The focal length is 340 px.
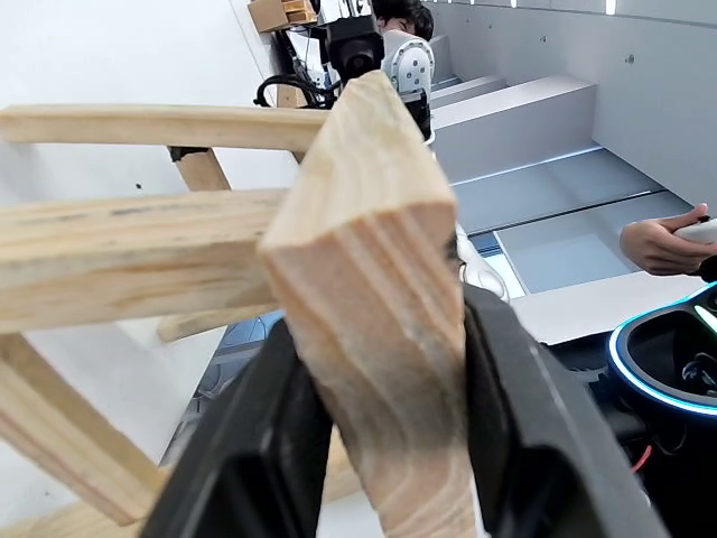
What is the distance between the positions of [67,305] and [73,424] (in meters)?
0.071

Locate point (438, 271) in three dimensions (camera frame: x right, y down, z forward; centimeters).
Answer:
(1.1, -0.3, 5.8)

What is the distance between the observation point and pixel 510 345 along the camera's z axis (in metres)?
0.061

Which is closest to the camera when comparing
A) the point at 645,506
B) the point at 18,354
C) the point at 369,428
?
the point at 645,506

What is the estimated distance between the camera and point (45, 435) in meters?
0.116

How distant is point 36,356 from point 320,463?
11.1 cm

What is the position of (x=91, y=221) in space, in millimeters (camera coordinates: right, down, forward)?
(-69, -16, 82)

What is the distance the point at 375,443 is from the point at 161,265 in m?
0.061

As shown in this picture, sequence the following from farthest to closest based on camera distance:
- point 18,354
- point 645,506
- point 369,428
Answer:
1. point 18,354
2. point 369,428
3. point 645,506

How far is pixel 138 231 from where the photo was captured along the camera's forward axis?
78mm

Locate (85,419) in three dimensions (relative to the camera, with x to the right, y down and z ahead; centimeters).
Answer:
(-10.7, 4.9, 12.5)

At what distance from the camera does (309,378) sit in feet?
0.213

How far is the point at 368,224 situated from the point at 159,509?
5.2 centimetres

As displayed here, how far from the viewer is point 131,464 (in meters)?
0.143

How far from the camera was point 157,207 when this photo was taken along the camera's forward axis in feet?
0.282

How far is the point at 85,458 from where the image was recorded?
12.8 cm

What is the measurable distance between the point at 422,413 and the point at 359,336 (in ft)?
0.074

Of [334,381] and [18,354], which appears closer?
[334,381]

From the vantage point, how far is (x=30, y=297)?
0.077 m

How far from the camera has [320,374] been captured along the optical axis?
6.3 cm

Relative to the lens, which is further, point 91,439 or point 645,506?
point 91,439

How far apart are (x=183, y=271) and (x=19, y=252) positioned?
1.38 inches

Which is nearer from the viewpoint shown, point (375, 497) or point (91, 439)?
point (375, 497)
